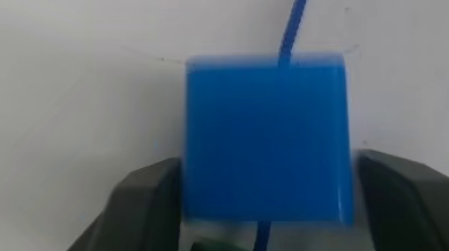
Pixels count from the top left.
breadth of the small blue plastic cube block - 3cm.
